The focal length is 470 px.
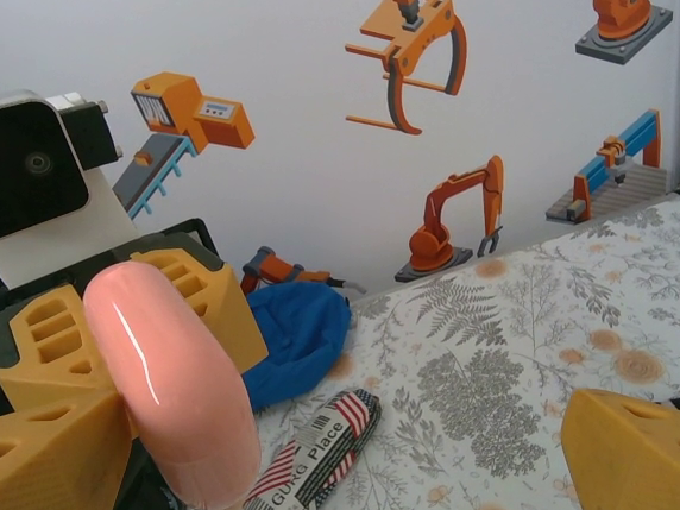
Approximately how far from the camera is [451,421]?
0.45 m

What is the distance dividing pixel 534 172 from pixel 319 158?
312mm

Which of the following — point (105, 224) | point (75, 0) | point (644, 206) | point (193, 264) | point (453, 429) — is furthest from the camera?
point (644, 206)

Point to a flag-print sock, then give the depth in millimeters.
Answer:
(319, 447), 427 millimeters

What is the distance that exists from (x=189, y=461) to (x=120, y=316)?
34 millimetres

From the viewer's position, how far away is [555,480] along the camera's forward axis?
0.37 m

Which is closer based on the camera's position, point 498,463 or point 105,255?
point 105,255

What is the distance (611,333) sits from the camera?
1.553 ft

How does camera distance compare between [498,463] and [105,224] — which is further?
[498,463]

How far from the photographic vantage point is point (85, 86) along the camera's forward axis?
1.763 ft

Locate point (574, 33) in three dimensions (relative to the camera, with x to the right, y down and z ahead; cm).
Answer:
(29.6, -27.9, 57.6)

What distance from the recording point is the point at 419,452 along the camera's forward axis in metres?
0.43

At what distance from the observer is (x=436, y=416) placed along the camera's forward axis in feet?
1.50

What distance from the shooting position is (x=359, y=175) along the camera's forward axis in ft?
2.08

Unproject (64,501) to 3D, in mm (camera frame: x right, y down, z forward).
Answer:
(-44, 40, 76)

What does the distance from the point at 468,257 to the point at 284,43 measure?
1.341 ft

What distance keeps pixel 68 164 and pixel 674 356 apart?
50.2 centimetres

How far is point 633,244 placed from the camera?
0.57m
